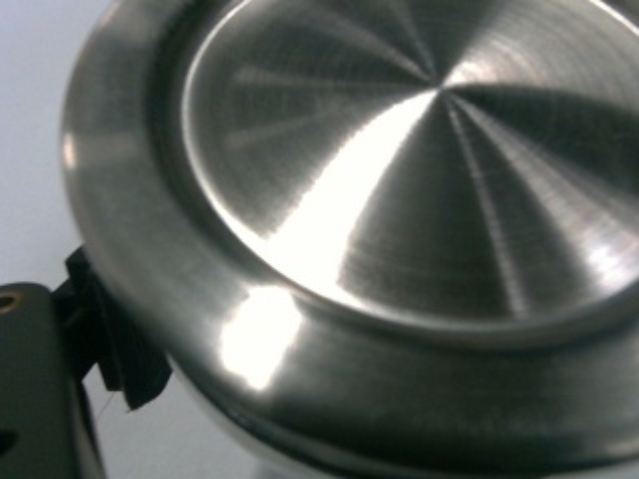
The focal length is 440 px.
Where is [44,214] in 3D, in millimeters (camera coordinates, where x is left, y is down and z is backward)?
(120, -11, -200)

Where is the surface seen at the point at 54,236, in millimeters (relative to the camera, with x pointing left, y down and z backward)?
(113, -1, -195)

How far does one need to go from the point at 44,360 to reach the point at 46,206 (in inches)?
6.28

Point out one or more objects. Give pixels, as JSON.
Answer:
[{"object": "round brushed-steel lid", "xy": [444, 180]}]

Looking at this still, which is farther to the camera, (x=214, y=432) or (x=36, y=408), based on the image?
(x=214, y=432)

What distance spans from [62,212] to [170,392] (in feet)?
0.321

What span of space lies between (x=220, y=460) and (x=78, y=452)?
0.106 m

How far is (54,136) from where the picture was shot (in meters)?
0.223

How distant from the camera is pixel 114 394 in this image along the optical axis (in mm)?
163

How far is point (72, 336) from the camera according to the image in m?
0.079

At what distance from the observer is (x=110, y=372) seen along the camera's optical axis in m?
0.090

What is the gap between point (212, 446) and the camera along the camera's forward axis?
0.500 feet

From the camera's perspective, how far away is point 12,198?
0.672 ft

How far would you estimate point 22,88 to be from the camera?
9.45 inches

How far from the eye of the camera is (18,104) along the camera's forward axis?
0.234 m

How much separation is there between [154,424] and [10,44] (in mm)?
231
